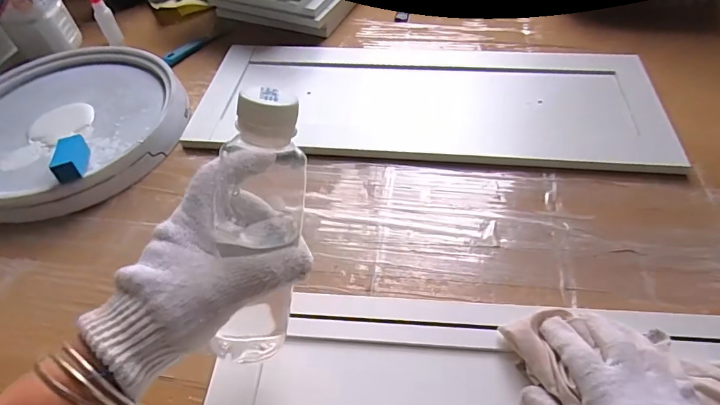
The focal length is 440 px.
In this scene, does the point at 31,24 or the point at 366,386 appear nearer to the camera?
the point at 366,386

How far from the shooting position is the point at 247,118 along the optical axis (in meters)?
0.226

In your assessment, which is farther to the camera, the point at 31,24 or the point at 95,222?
the point at 31,24

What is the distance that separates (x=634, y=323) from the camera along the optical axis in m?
0.367

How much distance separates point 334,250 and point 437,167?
16.7 centimetres

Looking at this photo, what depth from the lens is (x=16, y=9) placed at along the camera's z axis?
64.3 centimetres

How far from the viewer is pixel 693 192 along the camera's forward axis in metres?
0.482

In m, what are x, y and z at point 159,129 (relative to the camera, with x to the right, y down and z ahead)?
(-0.246, -0.089, 0.535)

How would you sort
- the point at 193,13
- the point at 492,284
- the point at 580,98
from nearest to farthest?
1. the point at 492,284
2. the point at 580,98
3. the point at 193,13

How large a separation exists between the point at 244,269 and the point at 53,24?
26.34 inches

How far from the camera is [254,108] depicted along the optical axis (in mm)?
224

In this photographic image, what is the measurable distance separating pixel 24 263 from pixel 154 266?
1.036ft

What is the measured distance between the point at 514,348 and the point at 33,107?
674 millimetres

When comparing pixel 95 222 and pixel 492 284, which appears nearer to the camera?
pixel 492 284

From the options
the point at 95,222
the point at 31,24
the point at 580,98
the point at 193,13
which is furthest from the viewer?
the point at 193,13

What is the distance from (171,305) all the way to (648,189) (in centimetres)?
49.7

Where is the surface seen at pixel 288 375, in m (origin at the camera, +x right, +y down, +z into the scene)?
(-0.061, 0.147, 0.371)

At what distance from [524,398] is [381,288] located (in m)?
0.153

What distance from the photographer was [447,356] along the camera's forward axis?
38.0 centimetres

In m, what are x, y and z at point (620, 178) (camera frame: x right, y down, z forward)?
(0.297, -0.027, 0.498)

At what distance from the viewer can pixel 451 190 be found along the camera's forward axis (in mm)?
495

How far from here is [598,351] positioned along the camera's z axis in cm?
33.0

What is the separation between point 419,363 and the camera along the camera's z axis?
38.4 centimetres
